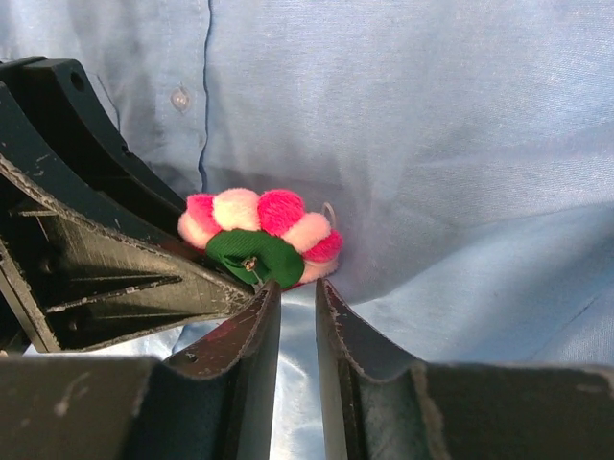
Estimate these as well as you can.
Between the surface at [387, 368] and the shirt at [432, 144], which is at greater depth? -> the shirt at [432, 144]
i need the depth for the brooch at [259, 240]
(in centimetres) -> 14.6 centimetres
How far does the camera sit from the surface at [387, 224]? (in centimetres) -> 15.2 centimetres
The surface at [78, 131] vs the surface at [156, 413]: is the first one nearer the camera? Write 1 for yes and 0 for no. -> 0
